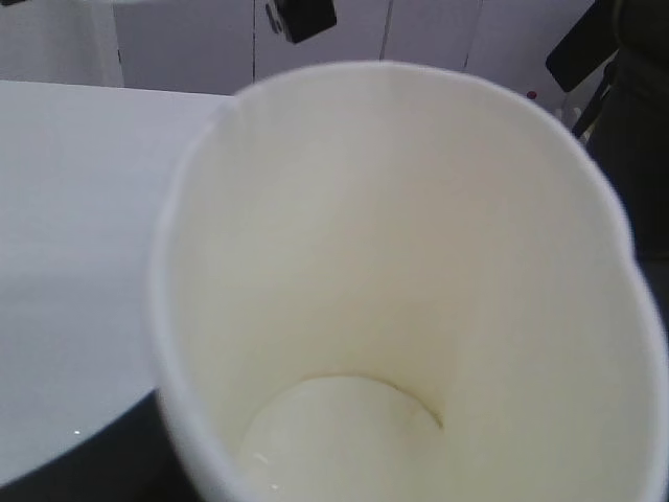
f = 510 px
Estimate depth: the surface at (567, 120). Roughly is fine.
The surface at (567, 120) sits about 81 inches away.
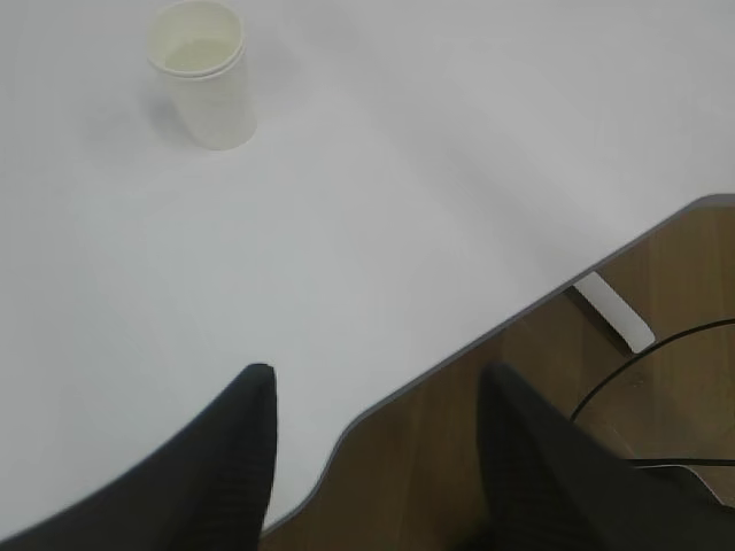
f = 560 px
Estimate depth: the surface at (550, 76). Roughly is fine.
The surface at (550, 76) sits about 19 inches away.
